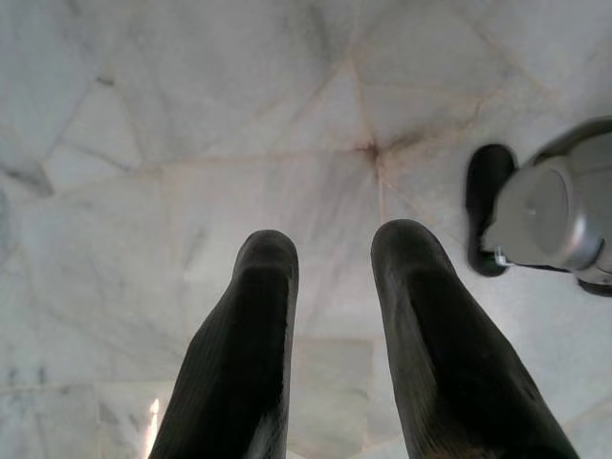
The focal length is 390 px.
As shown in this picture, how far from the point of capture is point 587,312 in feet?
1.91

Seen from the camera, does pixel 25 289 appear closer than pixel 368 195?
No

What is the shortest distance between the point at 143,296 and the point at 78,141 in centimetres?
30.1

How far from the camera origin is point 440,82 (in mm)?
562

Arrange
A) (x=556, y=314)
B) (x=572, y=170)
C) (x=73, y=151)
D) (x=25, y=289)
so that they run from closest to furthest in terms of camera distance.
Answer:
(x=572, y=170) < (x=556, y=314) < (x=73, y=151) < (x=25, y=289)

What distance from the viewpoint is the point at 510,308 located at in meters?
0.60

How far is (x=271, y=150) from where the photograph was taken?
0.62m

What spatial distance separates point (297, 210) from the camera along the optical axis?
2.081ft

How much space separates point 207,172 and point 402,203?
1.056ft

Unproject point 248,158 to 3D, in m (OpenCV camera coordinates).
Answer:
(-0.098, -0.115, 0.633)

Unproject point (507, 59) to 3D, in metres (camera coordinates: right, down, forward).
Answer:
(0.279, -0.238, 0.544)

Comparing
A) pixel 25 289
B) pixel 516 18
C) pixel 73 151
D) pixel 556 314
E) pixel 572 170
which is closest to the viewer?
pixel 572 170

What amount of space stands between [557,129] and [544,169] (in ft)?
1.11

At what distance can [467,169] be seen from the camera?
575 millimetres

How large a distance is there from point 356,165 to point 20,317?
0.75m

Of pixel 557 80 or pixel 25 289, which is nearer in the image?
pixel 557 80

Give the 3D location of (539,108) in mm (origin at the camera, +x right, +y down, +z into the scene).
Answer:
(327, -170, 547)

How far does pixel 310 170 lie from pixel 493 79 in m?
0.29

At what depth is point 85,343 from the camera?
775 mm

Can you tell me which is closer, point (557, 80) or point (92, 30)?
point (557, 80)

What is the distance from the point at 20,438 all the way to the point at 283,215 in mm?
791

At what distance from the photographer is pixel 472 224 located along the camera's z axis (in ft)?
1.87

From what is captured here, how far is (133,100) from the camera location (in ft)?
2.13
